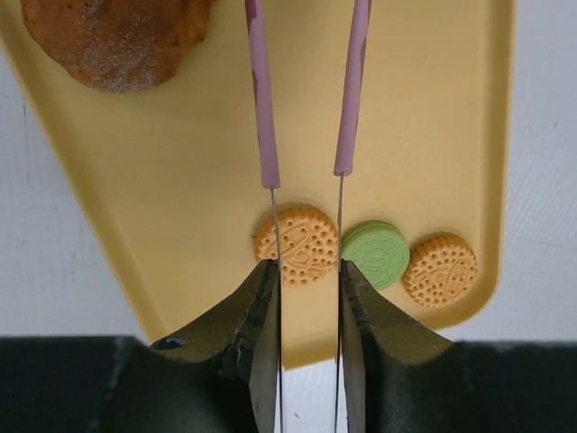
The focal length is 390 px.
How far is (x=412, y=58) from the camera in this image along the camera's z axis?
19.5 centimetres

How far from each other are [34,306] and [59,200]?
0.071 m

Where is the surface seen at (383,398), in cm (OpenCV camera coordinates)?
(1.3, 2.5, 5.2)

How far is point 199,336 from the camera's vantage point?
78mm

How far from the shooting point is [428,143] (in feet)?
0.702

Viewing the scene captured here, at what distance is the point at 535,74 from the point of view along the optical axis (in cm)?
20.5

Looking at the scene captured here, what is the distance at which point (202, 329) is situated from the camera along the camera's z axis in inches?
3.23

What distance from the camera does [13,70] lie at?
0.569 feet

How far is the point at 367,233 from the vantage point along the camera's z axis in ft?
0.741

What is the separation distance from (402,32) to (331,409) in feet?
0.877

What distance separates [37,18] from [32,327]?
0.174 metres

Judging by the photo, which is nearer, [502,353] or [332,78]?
[502,353]

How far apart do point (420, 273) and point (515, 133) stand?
0.328 feet

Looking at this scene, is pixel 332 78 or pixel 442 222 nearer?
pixel 332 78

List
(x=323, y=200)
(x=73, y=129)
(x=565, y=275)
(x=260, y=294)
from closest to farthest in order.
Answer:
1. (x=260, y=294)
2. (x=73, y=129)
3. (x=323, y=200)
4. (x=565, y=275)

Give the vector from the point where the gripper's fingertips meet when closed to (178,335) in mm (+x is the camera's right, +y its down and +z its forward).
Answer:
(-31, 4, -69)

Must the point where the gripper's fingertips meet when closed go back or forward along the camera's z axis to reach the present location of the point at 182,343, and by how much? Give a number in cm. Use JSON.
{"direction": "back", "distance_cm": 7.6}

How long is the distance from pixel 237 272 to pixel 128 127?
0.099 meters

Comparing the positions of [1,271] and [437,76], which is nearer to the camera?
[437,76]

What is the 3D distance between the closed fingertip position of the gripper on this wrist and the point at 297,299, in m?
0.105

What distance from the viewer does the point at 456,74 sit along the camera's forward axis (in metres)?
0.200

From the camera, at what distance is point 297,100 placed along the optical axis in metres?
0.198

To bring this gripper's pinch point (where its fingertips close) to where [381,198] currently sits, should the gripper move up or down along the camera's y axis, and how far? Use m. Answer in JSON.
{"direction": "up", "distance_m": 0.030}

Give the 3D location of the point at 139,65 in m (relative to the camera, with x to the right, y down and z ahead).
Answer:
(-0.062, -0.063, 0.168)

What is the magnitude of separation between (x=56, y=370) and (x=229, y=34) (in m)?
0.178

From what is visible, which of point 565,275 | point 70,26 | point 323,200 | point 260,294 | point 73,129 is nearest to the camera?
point 260,294

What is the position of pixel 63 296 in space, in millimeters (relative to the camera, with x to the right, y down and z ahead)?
(-129, 46, 233)
